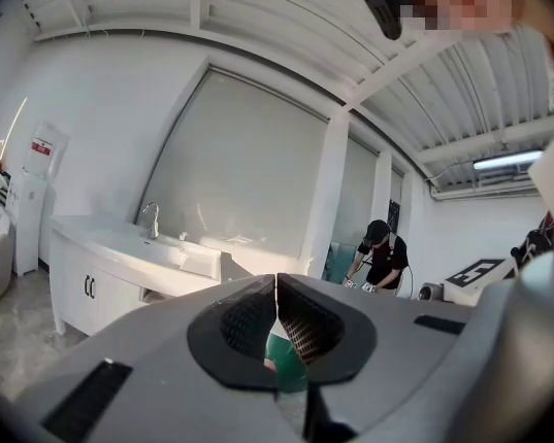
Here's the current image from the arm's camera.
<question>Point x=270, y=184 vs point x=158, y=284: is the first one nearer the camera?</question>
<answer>No.</answer>
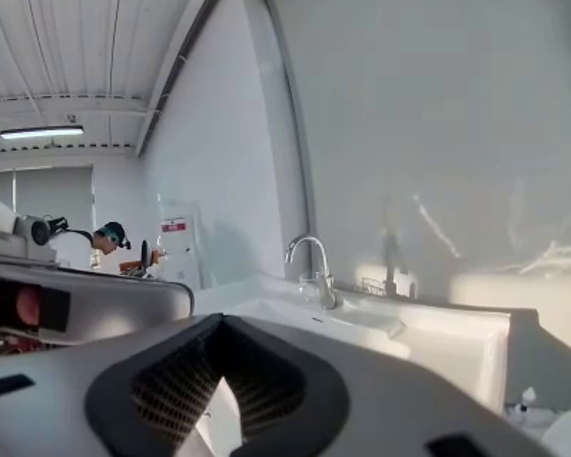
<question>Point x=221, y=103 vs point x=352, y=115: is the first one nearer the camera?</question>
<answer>No.</answer>
